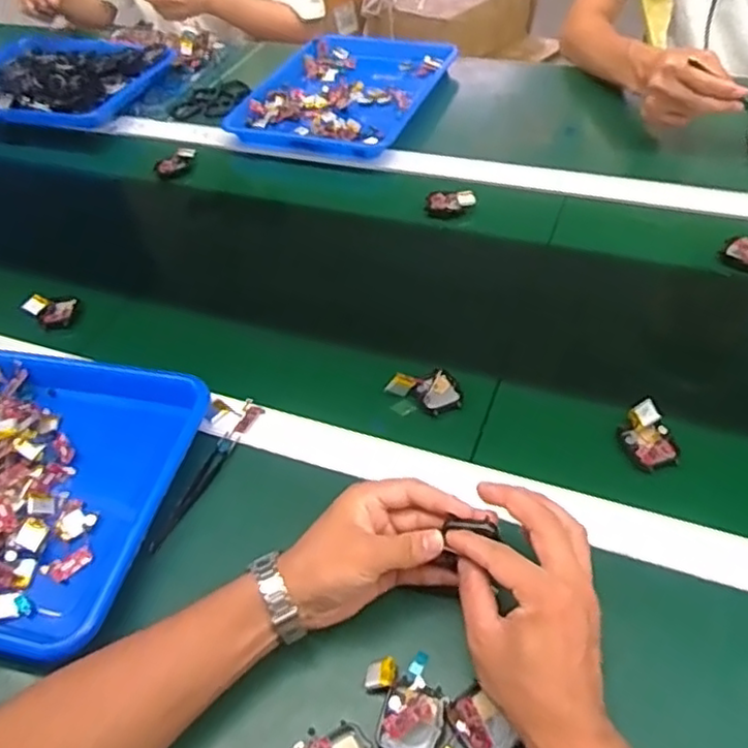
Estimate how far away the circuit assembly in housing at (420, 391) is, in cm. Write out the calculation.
Opposite edges: (384, 392), (458, 385)
True size across the line of sight ≈ 6.6 cm
Size in pixels = √((458 - 384)² + (392 - 385)²) = 74 px
Focal length ≈ 680 px
Distance from the camera = focal length × true size / size in pixels = 680 × 6.6 / 74 = 60.6 cm
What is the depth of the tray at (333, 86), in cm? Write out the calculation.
Opposite edges: (223, 127), (456, 50)
True size across the line of sight ≈ 36.1 cm
Size in pixels = √((456 - 223)² + (127 - 50)²) = 245 px
Distance from the camera = focal length × true size / size in pixels = 680 × 36.1 / 245 = 100.2 cm
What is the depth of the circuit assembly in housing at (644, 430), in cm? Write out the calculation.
Opposite edges: (637, 402), (670, 466)
True size across the line of sight ≈ 5.8 cm
Size in pixels = √((670 - 637)² + (466 - 402)²) = 72 px
Distance from the camera = focal length × true size / size in pixels = 680 × 5.8 / 72 = 54.8 cm
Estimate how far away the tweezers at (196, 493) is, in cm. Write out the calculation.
Opposite edges: (232, 438), (152, 554)
True size across the line of sight ≈ 11.7 cm
Size in pixels = √((232 - 152)² + (554 - 438)²) = 141 px
Distance from the camera = focal length × true size / size in pixels = 680 × 11.7 / 141 = 56.4 cm
